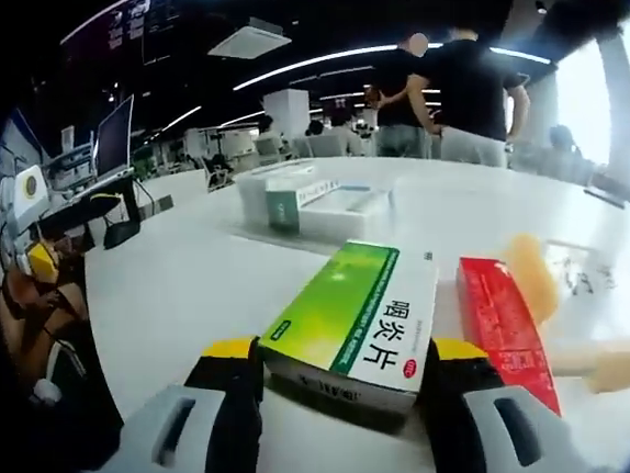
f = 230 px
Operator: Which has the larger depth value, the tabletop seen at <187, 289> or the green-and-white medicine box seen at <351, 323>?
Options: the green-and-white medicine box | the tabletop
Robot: the tabletop
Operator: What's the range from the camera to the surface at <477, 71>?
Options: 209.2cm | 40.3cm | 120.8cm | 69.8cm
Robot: 69.8cm
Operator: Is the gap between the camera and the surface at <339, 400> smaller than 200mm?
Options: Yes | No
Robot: Yes
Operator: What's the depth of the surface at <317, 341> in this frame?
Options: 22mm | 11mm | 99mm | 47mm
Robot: 99mm
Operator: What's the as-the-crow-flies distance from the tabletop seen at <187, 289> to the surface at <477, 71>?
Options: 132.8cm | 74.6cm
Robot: 132.8cm
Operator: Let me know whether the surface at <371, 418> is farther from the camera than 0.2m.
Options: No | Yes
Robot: No
